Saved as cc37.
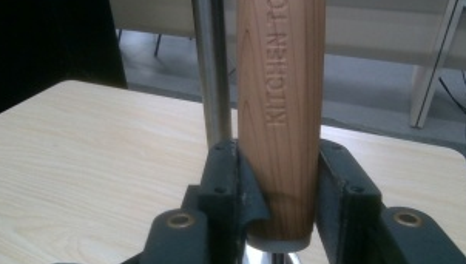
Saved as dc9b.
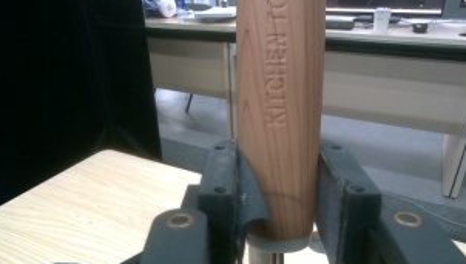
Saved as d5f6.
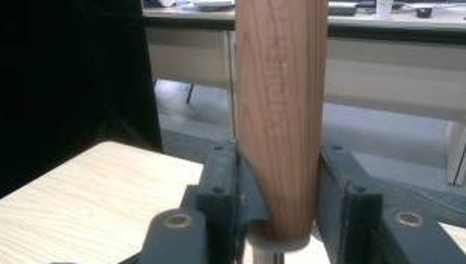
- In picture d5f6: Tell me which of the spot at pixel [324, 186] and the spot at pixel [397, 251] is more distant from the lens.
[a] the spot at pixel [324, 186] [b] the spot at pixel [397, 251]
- [a]
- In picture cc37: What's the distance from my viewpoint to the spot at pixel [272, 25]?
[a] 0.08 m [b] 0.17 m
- [a]
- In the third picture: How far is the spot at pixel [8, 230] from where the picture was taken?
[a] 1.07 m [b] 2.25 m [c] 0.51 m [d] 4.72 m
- [c]
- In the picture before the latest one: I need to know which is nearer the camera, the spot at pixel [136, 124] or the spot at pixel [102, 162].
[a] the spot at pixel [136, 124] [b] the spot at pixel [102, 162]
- [b]
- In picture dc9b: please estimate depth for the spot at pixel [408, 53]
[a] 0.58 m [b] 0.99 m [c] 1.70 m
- [b]
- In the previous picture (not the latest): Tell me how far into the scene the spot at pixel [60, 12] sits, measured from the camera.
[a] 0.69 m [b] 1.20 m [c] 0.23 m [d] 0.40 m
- [b]
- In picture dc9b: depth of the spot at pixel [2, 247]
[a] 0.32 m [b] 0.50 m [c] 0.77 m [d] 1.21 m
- [b]
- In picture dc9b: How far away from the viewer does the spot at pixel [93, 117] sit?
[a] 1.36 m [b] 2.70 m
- [a]
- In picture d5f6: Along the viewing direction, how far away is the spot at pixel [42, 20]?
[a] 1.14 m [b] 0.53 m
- [a]
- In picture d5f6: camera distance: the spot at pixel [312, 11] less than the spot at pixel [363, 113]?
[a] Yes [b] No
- [a]
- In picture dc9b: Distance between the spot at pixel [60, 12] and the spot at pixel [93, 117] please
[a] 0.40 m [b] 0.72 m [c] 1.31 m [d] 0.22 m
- [a]
